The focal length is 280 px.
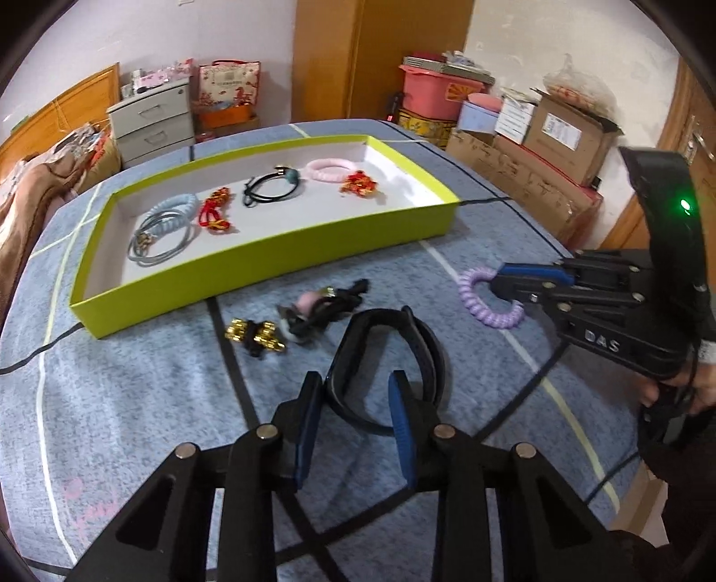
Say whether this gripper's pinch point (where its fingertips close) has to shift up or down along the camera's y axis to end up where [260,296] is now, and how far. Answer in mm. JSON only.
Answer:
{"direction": "up", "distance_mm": 42}

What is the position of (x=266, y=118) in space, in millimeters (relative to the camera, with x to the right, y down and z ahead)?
(-566, -1221, 1406)

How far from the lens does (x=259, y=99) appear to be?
4.188 ft

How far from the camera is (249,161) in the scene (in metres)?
0.227

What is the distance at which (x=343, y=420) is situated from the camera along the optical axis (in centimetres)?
11.8

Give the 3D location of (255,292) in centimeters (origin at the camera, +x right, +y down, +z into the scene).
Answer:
(-5.9, -0.9, 15.7)

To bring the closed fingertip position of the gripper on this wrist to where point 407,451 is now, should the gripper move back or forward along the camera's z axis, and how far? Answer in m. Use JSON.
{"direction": "back", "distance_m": 0.055}

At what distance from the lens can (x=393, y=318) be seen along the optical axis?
148 mm

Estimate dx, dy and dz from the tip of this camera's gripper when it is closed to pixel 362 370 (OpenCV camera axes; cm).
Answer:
(0.5, -0.3, 0.6)

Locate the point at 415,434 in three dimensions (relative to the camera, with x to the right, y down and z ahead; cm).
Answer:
(1.9, 3.9, 7.8)

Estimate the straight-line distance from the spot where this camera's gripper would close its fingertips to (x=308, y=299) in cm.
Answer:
4.8

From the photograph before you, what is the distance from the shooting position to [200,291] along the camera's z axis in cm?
14.0

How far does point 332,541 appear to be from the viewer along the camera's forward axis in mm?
82

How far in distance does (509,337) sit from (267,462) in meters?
0.156

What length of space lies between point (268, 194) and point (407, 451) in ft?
0.729

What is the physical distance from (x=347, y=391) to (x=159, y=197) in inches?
9.68

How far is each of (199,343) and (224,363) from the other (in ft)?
0.069

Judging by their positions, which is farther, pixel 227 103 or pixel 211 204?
pixel 227 103

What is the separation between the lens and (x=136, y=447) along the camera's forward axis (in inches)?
3.60

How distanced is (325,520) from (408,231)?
0.590 ft

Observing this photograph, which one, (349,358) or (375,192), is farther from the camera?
(375,192)

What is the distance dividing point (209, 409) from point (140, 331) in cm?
7.1

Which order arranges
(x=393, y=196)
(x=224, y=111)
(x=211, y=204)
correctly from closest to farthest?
(x=211, y=204) < (x=393, y=196) < (x=224, y=111)

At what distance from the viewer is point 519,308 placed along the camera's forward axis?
0.549 ft

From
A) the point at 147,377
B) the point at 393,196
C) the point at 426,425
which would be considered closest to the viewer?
the point at 426,425

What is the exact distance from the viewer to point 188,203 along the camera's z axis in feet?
0.641

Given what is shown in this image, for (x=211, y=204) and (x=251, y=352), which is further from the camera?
(x=211, y=204)
